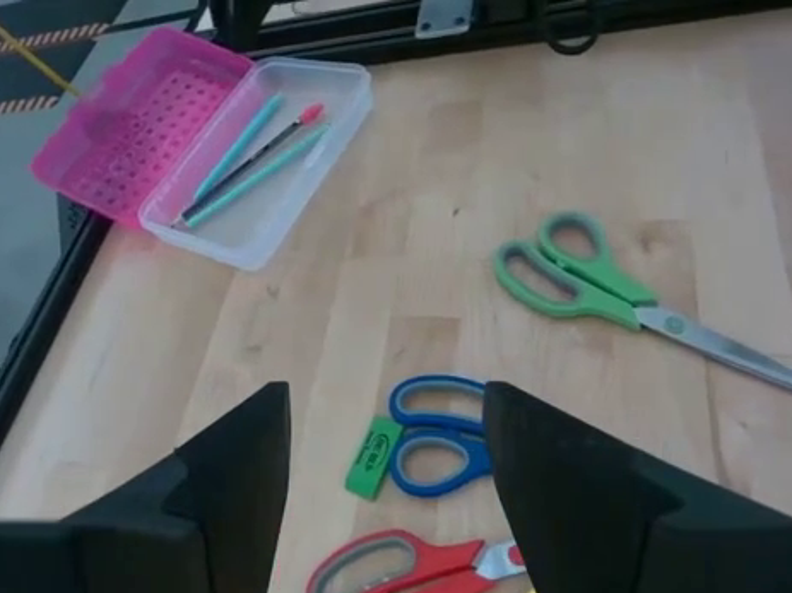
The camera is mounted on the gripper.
If a plan requires the red scissors to be left of the gripper in the camera view, is that requirement met?
No
After turning the picture upside down, would the red scissors end up nearer the bottom edge than the green eraser?
No
